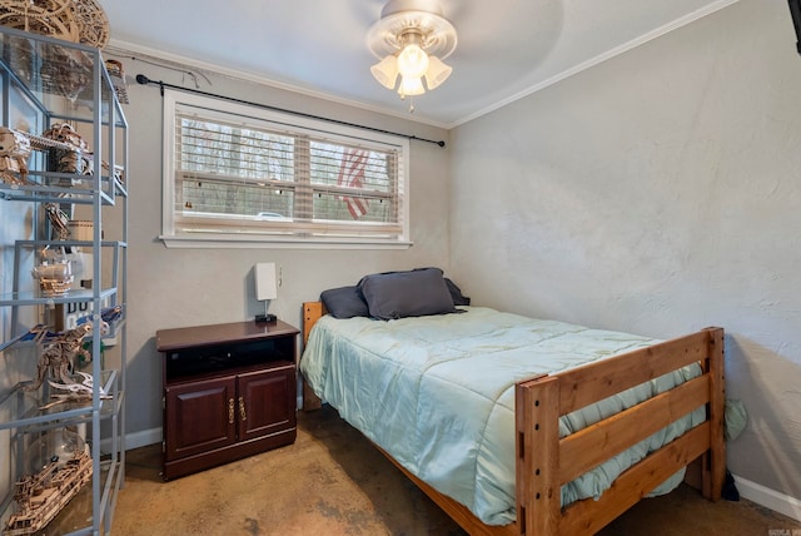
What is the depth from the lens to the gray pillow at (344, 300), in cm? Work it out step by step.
Edge pixels: (321, 302), (365, 302)
True size across the line of sight ≈ 32.1 cm
Size in pixels = 365 − 321 = 44 px
Focal length ≈ 370 px
Distance = focal length × true size / size in pixels = 370 × 32.1 / 44 = 269.9 cm
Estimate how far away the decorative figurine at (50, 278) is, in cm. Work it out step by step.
Edge pixels: (32, 276), (73, 276)
True size across the line of sight ≈ 13.8 cm
Size in pixels = 73 − 32 = 41 px
Distance = focal length × true size / size in pixels = 370 × 13.8 / 41 = 124.5 cm
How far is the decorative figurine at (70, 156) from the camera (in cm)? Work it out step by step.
Edge pixels: (66, 122), (66, 173)
True size across the line of sight ≈ 18.8 cm
Size in pixels = 173 − 122 = 51 px
Distance = focal length × true size / size in pixels = 370 × 18.8 / 51 = 136.4 cm
